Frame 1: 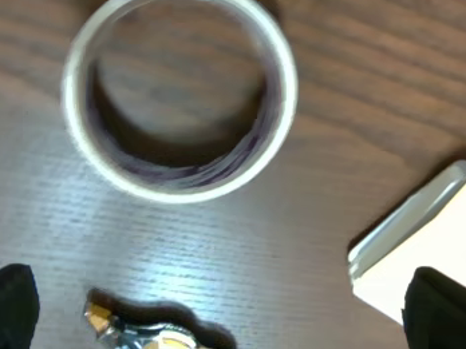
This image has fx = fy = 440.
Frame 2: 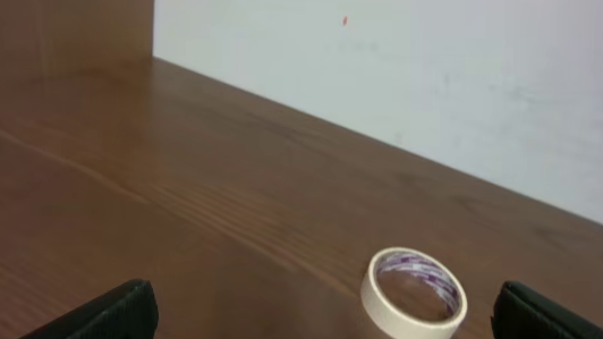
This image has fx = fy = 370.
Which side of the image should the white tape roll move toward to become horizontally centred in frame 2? Left.
